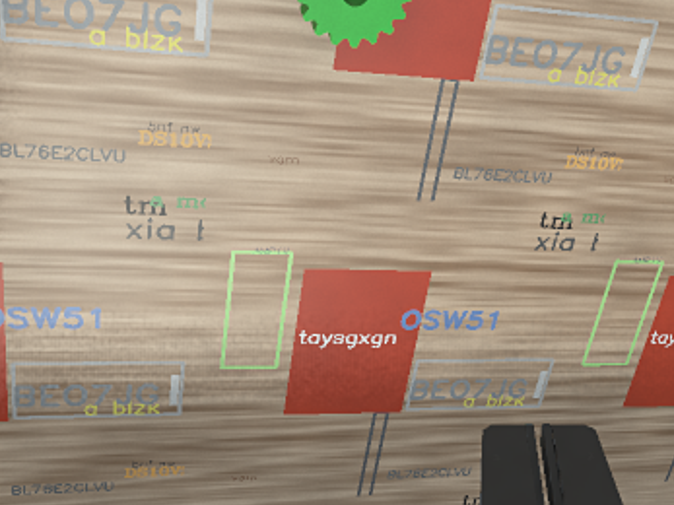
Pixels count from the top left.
The point at (x=564, y=68) sits 35.8 centimetres from the camera.
The point at (x=385, y=6) sits 32.3 centimetres from the camera.
The point at (x=395, y=37) sits 34.1 centimetres from the camera.
